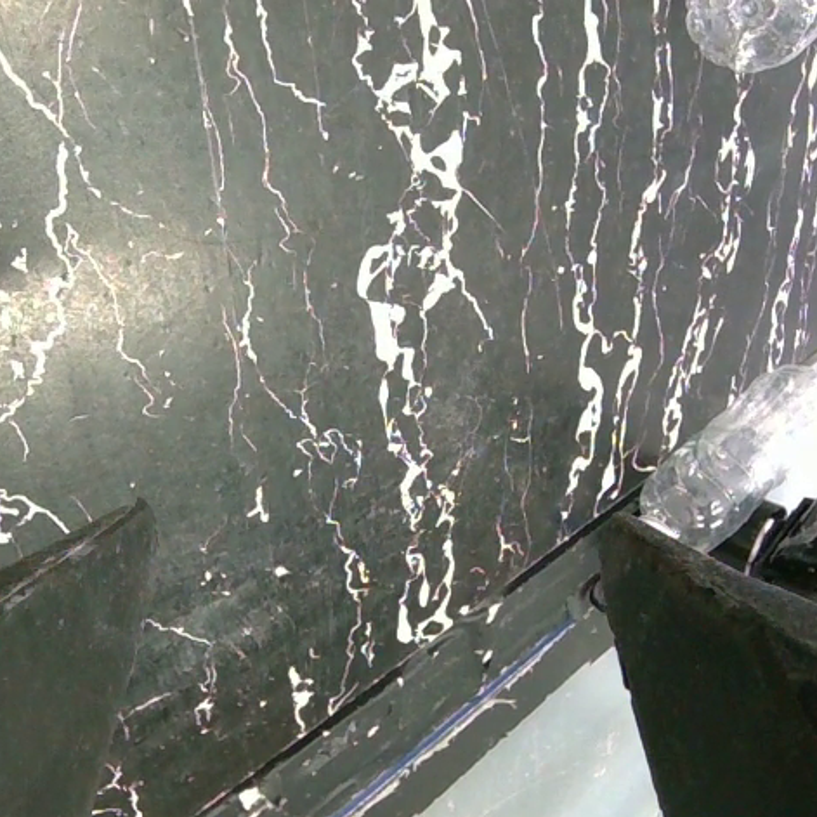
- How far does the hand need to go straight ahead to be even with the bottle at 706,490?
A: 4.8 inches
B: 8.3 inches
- B
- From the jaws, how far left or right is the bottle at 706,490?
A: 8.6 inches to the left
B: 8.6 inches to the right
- B
